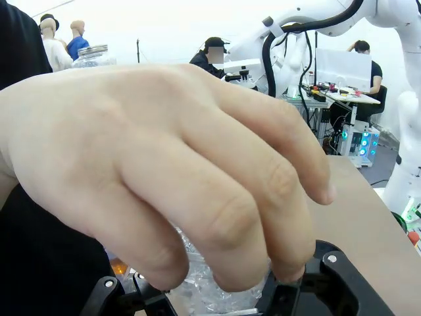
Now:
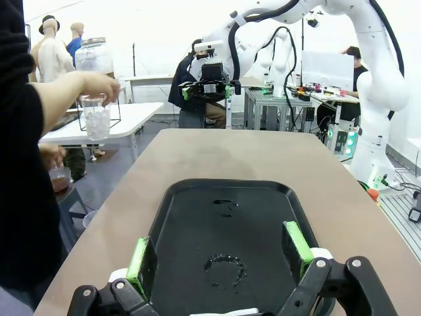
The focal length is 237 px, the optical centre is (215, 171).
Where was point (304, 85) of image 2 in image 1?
[318, 84]
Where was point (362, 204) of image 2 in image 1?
[408, 259]
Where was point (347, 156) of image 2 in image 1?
[363, 159]
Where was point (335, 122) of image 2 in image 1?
[351, 123]
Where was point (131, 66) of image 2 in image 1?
[135, 62]
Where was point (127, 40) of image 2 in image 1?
[130, 35]
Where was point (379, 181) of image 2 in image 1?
[414, 212]
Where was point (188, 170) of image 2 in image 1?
hidden
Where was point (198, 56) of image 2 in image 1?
[229, 77]
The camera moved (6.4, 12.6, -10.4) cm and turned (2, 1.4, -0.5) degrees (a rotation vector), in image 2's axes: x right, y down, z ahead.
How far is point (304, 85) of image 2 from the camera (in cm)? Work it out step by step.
Match in image 1: (318, 84)
Lens distortion: too large to triangulate
Depth ≈ 259.4 cm
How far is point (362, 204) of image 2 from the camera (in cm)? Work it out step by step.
Match in image 1: (408, 259)
Lens distortion: too large to triangulate
Depth ≈ 45.9 cm
